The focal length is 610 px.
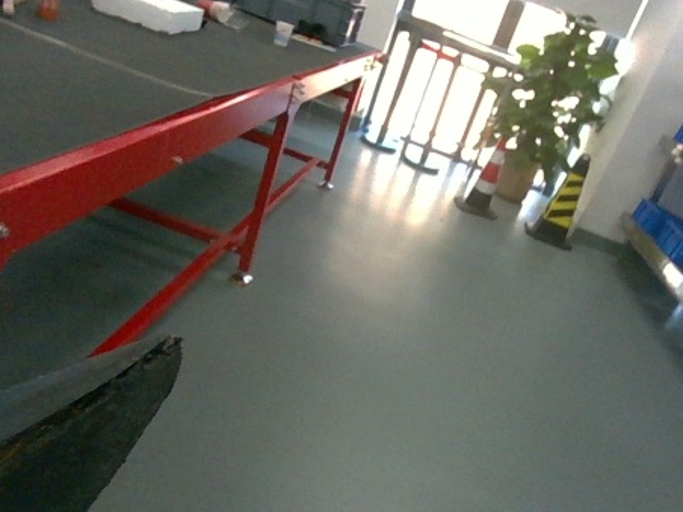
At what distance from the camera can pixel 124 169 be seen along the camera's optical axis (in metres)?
0.966

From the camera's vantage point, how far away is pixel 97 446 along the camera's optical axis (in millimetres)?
85

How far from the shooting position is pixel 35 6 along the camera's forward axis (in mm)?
1754

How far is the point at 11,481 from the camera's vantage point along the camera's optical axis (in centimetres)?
7.2

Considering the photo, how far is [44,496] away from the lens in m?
0.078

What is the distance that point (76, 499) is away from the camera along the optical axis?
0.279 feet

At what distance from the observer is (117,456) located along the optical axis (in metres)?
0.092

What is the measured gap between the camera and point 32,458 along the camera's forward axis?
2.93 inches

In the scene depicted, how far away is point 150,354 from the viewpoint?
0.097 m

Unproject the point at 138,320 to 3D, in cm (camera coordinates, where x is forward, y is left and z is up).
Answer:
(171.2, 55.2, -18.1)
